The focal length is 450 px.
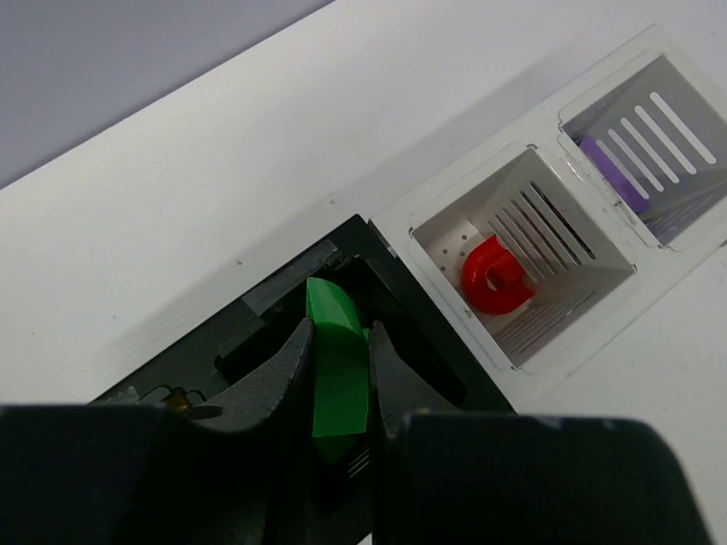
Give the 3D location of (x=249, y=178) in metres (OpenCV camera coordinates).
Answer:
(-0.085, -0.073, 0.336)

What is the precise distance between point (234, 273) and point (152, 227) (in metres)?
0.070

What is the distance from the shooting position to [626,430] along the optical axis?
0.033 m

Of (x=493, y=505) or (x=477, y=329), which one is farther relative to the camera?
(x=477, y=329)

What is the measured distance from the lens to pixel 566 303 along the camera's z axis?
9.13 inches

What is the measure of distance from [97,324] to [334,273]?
209mm

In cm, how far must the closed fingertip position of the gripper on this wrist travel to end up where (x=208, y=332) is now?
6.6

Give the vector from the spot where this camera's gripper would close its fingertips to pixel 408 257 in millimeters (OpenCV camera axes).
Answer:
(26, -26, 45)

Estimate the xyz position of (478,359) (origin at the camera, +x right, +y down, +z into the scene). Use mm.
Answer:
(49, 35, 187)

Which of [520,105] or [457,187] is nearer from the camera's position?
[457,187]

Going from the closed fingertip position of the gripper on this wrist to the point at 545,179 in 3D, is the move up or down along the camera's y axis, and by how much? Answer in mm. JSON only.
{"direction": "up", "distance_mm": 64}

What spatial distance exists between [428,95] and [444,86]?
1.6cm

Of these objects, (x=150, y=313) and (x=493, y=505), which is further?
(x=150, y=313)

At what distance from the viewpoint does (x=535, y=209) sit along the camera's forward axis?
0.786 feet

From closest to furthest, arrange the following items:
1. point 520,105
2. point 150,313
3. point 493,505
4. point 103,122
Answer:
point 493,505, point 150,313, point 103,122, point 520,105

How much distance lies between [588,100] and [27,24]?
30.3 cm

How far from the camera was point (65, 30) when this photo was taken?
0.259 meters

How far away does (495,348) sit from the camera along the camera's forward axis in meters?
0.188

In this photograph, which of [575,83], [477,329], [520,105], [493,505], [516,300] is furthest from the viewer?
[520,105]

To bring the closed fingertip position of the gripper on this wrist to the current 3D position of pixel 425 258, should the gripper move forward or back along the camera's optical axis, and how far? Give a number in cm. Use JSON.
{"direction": "forward", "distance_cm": 4.5}

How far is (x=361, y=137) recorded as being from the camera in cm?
34.9

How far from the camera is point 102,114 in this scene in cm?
32.7

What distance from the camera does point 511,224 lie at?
0.268m

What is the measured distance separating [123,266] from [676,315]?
0.411m

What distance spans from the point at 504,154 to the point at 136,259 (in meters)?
0.257

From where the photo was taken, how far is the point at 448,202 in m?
0.200

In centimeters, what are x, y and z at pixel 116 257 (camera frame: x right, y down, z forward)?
(-17.6, -1.3, 31.6)
